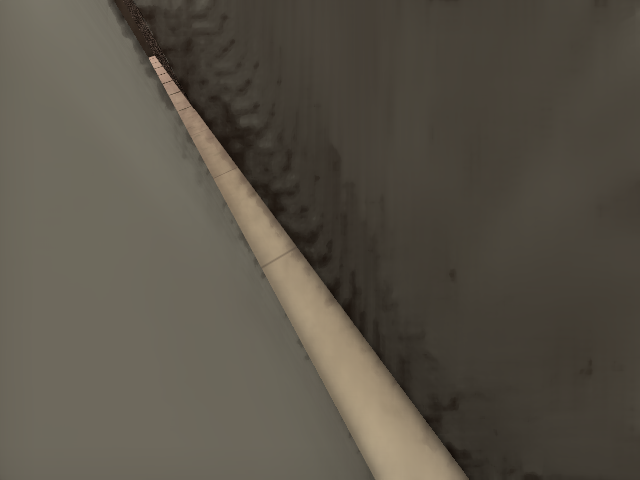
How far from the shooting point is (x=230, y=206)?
864 millimetres

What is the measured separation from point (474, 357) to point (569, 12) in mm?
177

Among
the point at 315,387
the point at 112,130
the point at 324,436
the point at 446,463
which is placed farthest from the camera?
the point at 446,463

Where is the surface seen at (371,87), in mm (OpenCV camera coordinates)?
(25, -75, 111)

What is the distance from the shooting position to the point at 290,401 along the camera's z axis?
0.485 ft

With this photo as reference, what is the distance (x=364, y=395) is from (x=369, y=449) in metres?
0.075

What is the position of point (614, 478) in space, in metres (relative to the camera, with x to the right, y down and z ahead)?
(0.139, 0.113, 0.106)

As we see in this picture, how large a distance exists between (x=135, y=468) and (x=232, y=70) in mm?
388

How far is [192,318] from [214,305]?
0.031 meters

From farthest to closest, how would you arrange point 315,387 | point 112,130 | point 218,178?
1. point 218,178
2. point 315,387
3. point 112,130

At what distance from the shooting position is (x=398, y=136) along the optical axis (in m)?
0.112

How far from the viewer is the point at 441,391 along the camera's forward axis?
0.809 feet

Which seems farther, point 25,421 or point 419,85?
point 419,85

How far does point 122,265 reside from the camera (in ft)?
0.209

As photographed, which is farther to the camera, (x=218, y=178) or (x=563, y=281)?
(x=218, y=178)

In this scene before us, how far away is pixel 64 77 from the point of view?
0.099 metres

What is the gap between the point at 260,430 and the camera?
86 millimetres

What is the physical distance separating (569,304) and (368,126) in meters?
0.118

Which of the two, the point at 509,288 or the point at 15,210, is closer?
the point at 15,210

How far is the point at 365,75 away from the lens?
0.362ft

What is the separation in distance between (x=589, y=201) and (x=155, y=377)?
0.404 feet

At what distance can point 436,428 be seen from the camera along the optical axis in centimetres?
35.1

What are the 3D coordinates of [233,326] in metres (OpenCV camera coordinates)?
(-0.048, 0.048, 0.125)
